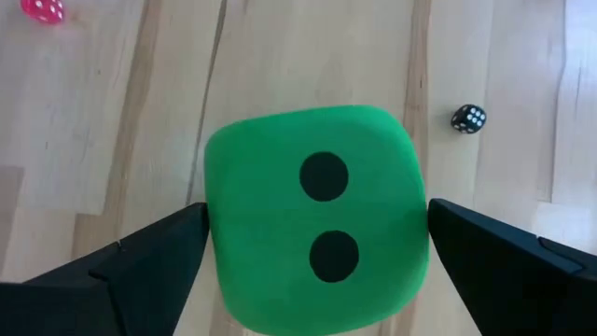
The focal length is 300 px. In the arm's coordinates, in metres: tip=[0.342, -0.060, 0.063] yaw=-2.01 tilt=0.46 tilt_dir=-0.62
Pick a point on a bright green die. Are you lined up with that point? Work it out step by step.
Bright green die: pixel (317, 219)
Going straight down, the gripper lands at: (326, 218)
Offset right in the picture: about -0.003 m
Offset up in the picture: about 0.000 m
Picture right, in the arm's axes = (cos(yaw), sin(yaw)) = (cos(-2.01), sin(-2.01)) = (-0.425, -0.905)
Picture up, in the arm's axes = (-sin(yaw), cos(yaw)) = (0.905, -0.425)
Move = offset right * picture right + offset up * picture up = -0.003 * (-0.425, -0.905) + 0.000 * (0.905, -0.425) = (0.001, 0.003) m
Target = tip + move = (0.342, -0.060) + (0.001, 0.003) = (0.343, -0.057) m
Distance to move = sqrt(0.001^2 + 0.003^2) = 0.003 m
Lined up (within 0.02 m)? 0.003 < 0.02, so yes
